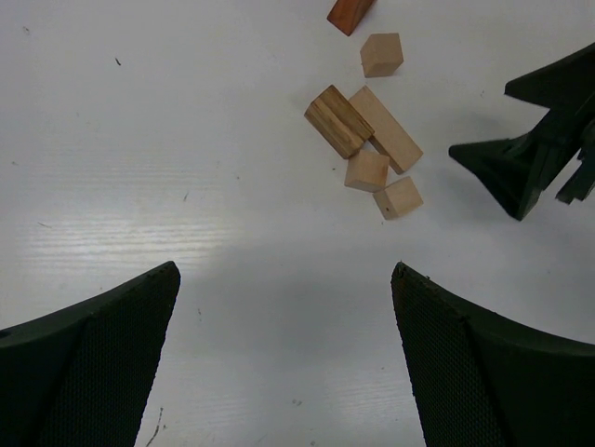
1. Does hugging the right side of the frame give less or more clearance from the small tan cube near column 400, row 197 than hugging the left side?
less
2. If you covered the left half of this photo with your hand, would most of the long tan block near column 391, row 140 still be visible?
yes
